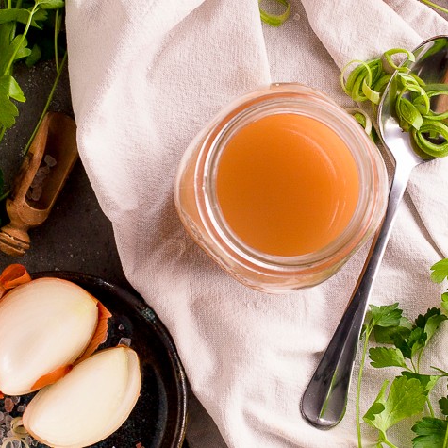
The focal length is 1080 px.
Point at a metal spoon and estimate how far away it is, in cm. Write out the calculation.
Location: (406, 157)
Opposite edges: (315, 426), (445, 39)
Apparent span = √((445 − 315)² + (426 − 39)²) = 408 px
Real span ≈ 20.1 cm
Depth = focal length × real span ÷ apparent span = 1080 × 20.1 ÷ 408 = 53.2 cm
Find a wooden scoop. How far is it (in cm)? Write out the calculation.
Location: (39, 180)
Opposite edges: (8, 254), (67, 116)
Apparent span = √((67 − 8)² + (254 − 116)²) = 150 px
Real span ≈ 7.5 cm
Depth = focal length × real span ÷ apparent span = 1080 × 7.5 ÷ 150 = 54.0 cm
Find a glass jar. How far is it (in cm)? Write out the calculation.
Location: (212, 195)
Opposite edges: (195, 240), (363, 133)
Apparent span = √((363 − 195)² + (240 − 133)²) = 199 px
Real span ≈ 8.7 cm
Depth = focal length × real span ÷ apparent span = 1080 × 8.7 ÷ 199 = 47.2 cm
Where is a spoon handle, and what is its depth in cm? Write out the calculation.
Location: (348, 330)
Opposite edges: (316, 426), (405, 168)
Apparent span = √((405 − 316)² + (426 − 168)²) = 273 px
Real span ≈ 13.4 cm
Depth = focal length × real span ÷ apparent span = 1080 × 13.4 ÷ 273 = 53.0 cm
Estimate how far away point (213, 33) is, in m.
0.511
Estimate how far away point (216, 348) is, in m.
0.520
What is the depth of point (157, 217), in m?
0.510
